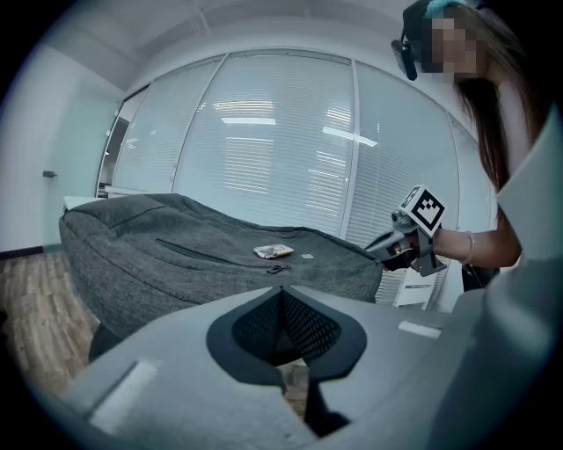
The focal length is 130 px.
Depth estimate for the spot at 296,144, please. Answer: ~688 mm.
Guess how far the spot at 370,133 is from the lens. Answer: ~642 mm.
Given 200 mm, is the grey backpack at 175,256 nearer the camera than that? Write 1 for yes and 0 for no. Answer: 1
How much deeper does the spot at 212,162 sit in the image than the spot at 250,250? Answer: ~503 mm.
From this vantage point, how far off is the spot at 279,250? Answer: ~243 mm.
